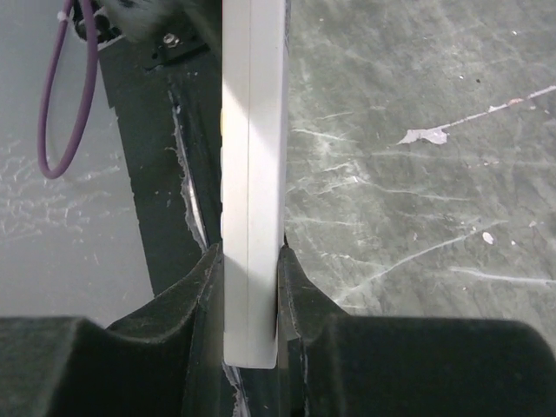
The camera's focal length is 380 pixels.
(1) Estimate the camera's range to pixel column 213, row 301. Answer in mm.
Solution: Roughly 110 millimetres.
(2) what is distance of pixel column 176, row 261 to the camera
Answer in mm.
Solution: Its depth is about 304 millimetres.
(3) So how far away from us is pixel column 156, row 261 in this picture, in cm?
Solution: Its depth is about 30.8 centimetres.
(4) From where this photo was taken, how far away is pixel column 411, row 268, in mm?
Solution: 266 millimetres or so.
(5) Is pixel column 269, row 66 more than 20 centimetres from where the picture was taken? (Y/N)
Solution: N
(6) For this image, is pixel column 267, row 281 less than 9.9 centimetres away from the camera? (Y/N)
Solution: N
